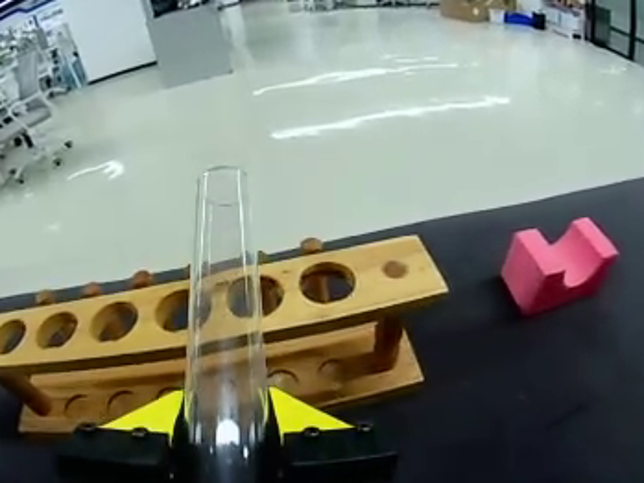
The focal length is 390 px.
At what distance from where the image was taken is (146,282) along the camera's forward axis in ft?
0.577

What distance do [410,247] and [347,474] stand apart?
4.36 inches

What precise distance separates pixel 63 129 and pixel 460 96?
11.123ft

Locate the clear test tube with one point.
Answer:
[224, 305]

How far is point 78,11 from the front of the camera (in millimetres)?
3395

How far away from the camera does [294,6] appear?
17.947ft

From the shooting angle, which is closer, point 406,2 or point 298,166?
point 298,166

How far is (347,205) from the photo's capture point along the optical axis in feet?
5.652

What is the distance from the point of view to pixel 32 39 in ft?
10.987

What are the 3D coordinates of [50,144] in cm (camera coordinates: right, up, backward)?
(-213.5, 82.0, -251.8)

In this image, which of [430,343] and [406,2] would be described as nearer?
[430,343]

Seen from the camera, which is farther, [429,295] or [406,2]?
[406,2]

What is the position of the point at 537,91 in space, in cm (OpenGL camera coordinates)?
(192.6, 126.4, -281.9)

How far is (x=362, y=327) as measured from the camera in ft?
0.702

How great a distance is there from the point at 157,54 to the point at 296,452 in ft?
12.414

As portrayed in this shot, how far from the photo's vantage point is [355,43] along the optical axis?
3.777 metres

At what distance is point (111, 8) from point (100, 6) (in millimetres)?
144

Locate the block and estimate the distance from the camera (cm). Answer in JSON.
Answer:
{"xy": [558, 268], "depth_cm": 21.3}

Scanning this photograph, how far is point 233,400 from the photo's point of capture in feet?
0.308
